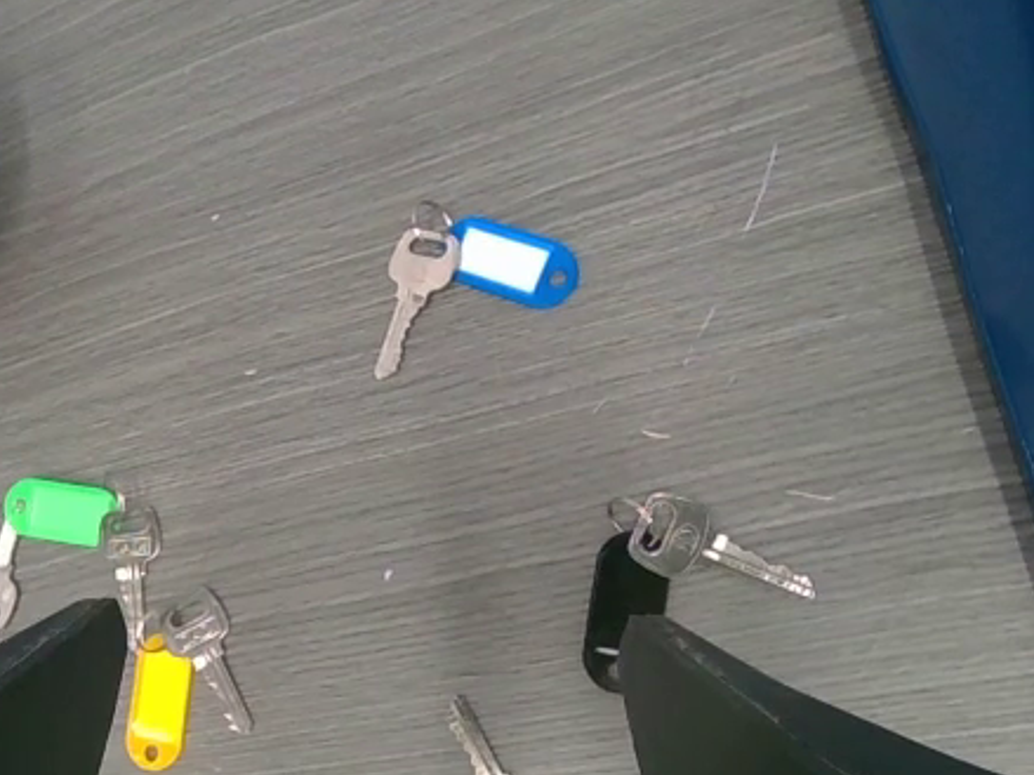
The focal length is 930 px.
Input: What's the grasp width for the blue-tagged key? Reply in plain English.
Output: Edge to edge, the blue-tagged key spans 0.021 m.
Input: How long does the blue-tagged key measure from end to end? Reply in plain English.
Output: The physical length of the blue-tagged key comes to roughly 0.041 m.
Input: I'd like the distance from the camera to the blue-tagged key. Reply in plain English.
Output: The z-distance from the camera to the blue-tagged key is 0.299 m.
